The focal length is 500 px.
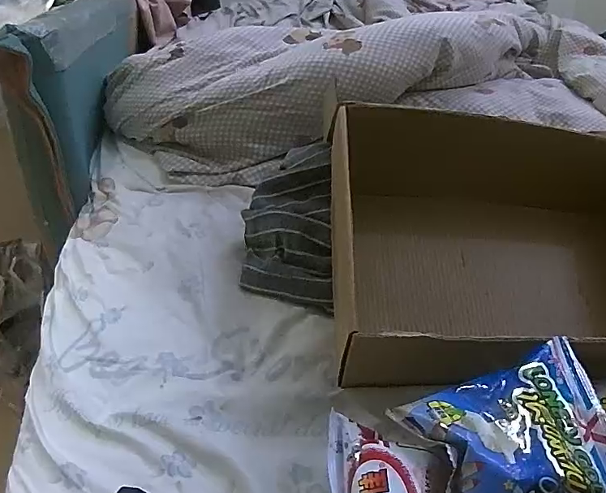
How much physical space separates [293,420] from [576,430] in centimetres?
17.7

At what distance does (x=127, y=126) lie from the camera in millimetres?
629

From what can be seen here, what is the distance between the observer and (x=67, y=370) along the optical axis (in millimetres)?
356

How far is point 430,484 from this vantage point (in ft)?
0.711

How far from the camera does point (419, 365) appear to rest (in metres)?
0.291

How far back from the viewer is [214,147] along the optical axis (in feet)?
1.944

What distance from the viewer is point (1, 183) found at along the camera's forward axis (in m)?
0.748

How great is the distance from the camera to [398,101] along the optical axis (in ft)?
2.108

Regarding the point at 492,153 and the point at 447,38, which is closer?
the point at 492,153

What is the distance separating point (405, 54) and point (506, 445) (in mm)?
493

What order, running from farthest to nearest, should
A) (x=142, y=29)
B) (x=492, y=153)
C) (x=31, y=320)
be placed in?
(x=142, y=29)
(x=31, y=320)
(x=492, y=153)

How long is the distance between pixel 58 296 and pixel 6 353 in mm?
473

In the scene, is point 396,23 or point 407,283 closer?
point 407,283

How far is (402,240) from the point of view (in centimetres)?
40.9

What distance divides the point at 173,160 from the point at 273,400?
0.375m

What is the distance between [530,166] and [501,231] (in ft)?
0.212

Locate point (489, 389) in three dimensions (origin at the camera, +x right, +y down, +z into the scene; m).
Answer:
(0.096, 0.072, 0.237)

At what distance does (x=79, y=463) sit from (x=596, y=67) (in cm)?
86.3

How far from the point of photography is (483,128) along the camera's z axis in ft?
1.191

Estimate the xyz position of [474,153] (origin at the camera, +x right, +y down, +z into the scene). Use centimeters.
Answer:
(13.5, -7.9, 38.5)

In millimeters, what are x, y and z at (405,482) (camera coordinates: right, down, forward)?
(48, 113, 217)

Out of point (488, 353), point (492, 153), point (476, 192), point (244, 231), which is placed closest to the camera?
point (488, 353)

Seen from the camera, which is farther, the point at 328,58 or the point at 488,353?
the point at 328,58
